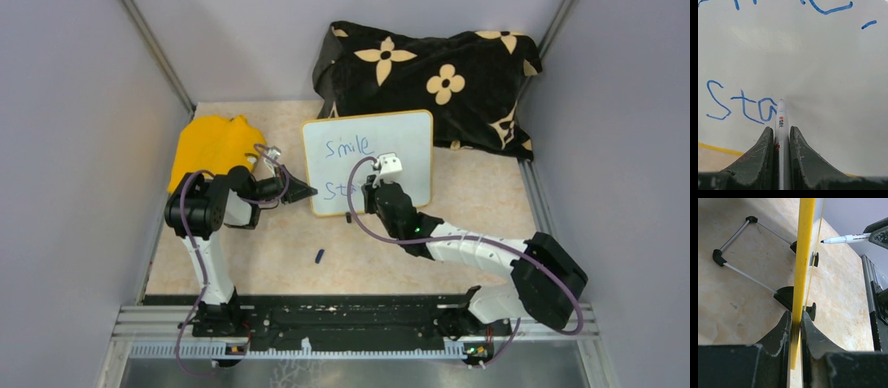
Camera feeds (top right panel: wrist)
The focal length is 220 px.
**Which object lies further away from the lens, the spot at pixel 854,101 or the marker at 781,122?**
The spot at pixel 854,101.

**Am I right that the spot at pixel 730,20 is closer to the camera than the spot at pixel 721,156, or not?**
Yep.

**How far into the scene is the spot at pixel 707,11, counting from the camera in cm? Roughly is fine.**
19 cm.

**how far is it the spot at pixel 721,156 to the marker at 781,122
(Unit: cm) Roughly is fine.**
18 cm.

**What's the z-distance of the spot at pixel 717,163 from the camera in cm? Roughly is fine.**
29 cm.

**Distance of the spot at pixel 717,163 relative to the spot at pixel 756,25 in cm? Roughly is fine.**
20 cm.

